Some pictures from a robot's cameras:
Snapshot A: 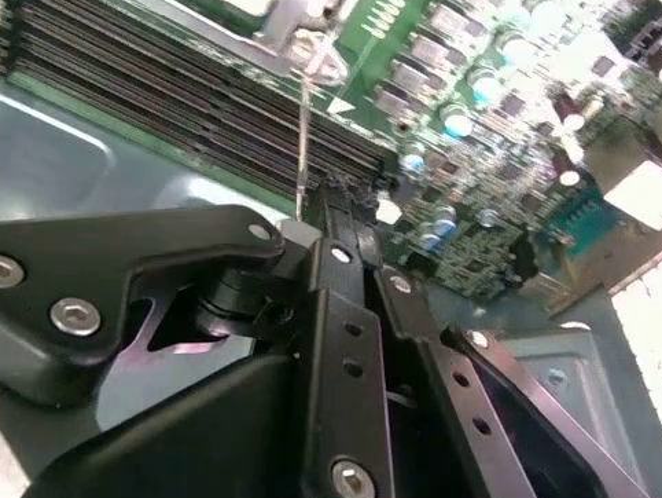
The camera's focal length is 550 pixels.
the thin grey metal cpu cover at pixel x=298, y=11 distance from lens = 16 cm
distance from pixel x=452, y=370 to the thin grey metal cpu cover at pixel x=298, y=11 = 12 cm
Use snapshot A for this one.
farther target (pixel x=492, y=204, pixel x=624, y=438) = Pixel x=492, y=204
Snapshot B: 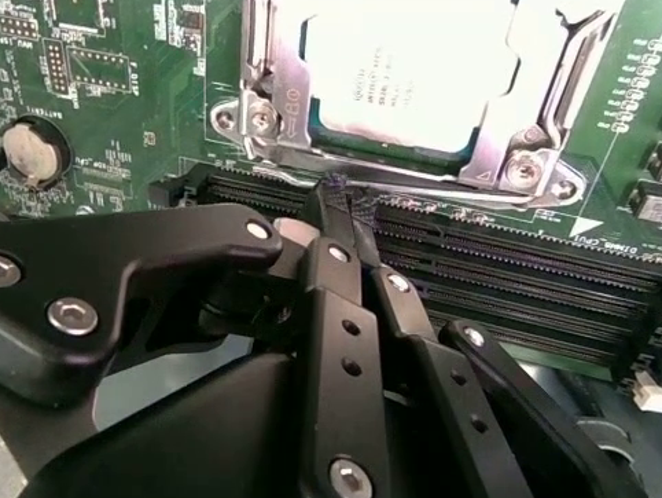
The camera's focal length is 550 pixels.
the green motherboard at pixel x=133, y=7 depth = 14 cm
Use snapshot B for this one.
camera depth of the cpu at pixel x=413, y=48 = 13 cm
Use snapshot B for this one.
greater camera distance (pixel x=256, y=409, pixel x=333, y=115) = Pixel x=333, y=115
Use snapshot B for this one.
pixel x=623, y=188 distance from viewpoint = 14 cm
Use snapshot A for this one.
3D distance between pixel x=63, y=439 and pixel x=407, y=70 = 15 cm
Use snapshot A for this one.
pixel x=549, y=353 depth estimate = 18 cm
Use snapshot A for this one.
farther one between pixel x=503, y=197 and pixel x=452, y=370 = Pixel x=503, y=197
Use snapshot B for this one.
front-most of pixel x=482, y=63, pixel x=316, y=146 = Pixel x=482, y=63
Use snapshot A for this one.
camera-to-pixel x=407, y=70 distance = 17 cm
